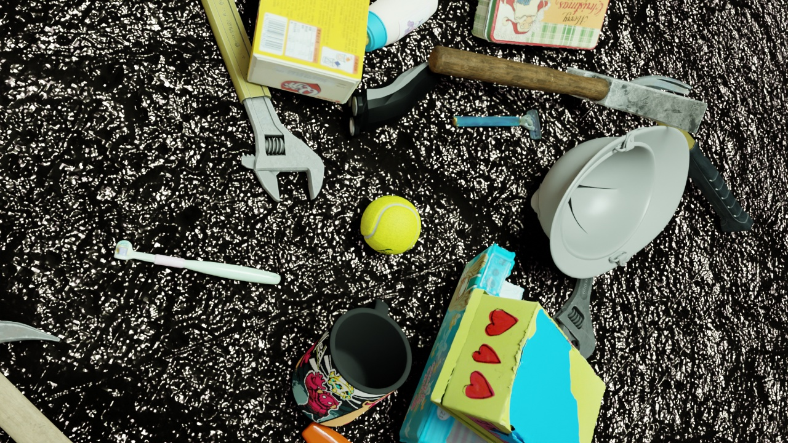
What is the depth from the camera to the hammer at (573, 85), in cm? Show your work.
Edge pixels: (430, 52), (702, 117)
Actual span across the view ≈ 33.9 cm
Apparent span = √((702 − 430)² + (117 − 52)²) = 280 px
Focal length ≈ 560 px
Depth = focal length × actual span / apparent span = 560 × 33.9 / 280 = 67.8 cm
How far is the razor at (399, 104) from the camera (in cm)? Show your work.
Edge pixels: (349, 119), (438, 78)
Actual span across the view ≈ 11.5 cm
Apparent span = √((438 − 349)² + (119 − 78)²) = 98 px
Depth = focal length × actual span / apparent span = 560 × 11.5 / 98 = 65.7 cm
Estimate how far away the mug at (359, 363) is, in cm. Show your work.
Edge pixels: (295, 402), (401, 329)
Actual span across the view ≈ 12.6 cm
Apparent span = √((401 − 295)² + (402 − 329)²) = 129 px
Depth = focal length × actual span / apparent span = 560 × 12.6 / 129 = 54.7 cm
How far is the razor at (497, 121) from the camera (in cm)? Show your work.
Edge pixels: (454, 125), (538, 118)
Actual span across the view ≈ 11.2 cm
Apparent span = √((538 − 454)² + (125 − 118)²) = 84 px
Depth = focal length × actual span / apparent span = 560 × 11.2 / 84 = 74.7 cm
